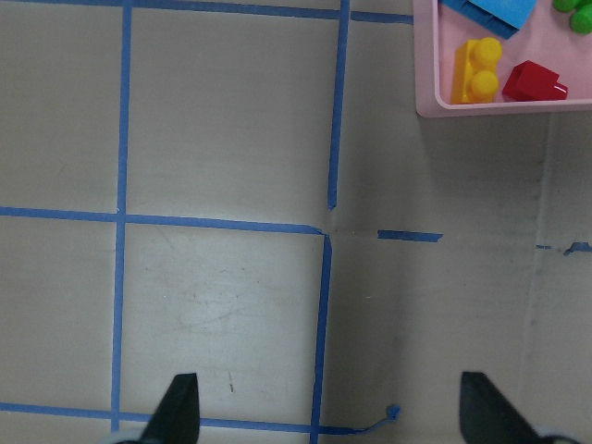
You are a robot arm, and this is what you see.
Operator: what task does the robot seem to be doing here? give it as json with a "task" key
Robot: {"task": "sorting or moving toy blocks with a bin"}
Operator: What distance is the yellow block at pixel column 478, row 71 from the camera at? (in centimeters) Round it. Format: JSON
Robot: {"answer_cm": 43}
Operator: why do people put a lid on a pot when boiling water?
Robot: a lid traps heat so the water boils faster.
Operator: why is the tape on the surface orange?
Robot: the tape on the surface is actually blue.
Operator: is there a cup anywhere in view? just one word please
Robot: no
